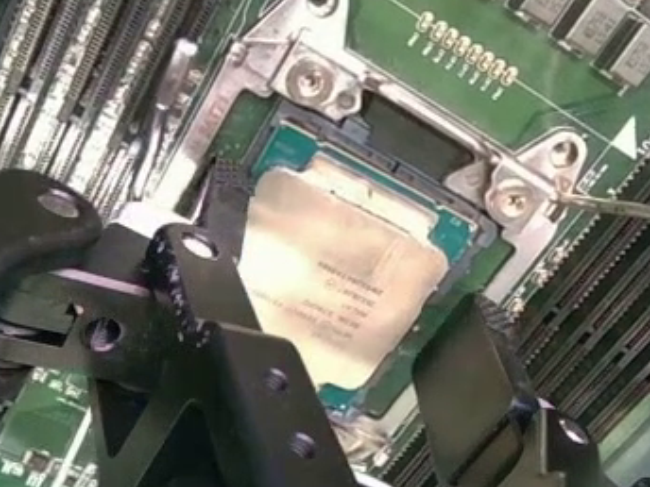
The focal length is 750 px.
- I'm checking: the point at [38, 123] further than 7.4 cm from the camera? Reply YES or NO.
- YES.
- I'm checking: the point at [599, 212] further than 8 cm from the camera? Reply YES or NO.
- YES.
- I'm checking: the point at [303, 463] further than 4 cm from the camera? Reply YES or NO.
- YES.
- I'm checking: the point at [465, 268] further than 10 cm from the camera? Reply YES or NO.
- YES.
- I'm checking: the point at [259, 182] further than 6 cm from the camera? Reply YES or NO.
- YES.
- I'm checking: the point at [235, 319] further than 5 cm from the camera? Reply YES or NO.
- YES.
